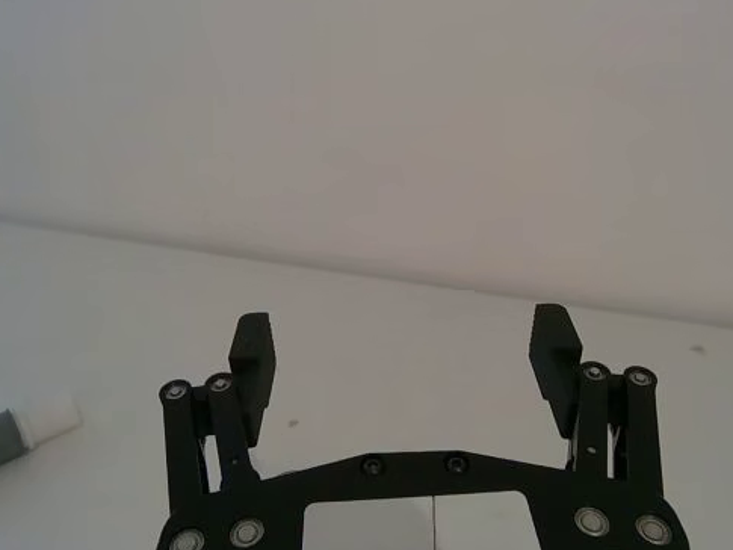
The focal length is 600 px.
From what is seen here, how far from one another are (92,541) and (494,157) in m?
0.36

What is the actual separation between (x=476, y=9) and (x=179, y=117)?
0.26 meters

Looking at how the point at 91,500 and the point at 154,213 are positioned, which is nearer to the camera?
the point at 91,500

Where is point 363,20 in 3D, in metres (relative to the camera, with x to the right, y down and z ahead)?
(-0.002, -0.186, 0.431)

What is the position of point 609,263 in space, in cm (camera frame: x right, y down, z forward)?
(20.0, -0.9, 48.3)

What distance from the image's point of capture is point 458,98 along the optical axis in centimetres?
44.2

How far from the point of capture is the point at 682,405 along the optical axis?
381 mm

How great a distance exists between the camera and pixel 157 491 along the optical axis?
1.103 feet

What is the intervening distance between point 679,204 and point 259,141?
340 mm

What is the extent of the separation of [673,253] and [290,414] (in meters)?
0.32

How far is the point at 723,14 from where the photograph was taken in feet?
1.23

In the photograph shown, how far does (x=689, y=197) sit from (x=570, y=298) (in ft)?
0.41

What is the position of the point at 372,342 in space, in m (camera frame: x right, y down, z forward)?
(0.005, 0.051, 0.456)

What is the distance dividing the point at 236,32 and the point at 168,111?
0.319 ft

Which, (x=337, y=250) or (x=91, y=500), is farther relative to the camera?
(x=337, y=250)

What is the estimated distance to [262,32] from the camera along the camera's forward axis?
0.46 metres

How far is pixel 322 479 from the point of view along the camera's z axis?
118mm

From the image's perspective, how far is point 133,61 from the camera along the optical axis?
1.616ft

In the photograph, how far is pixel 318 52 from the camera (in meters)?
0.45

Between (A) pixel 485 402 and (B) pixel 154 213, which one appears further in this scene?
(B) pixel 154 213

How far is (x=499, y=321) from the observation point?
18.94 inches
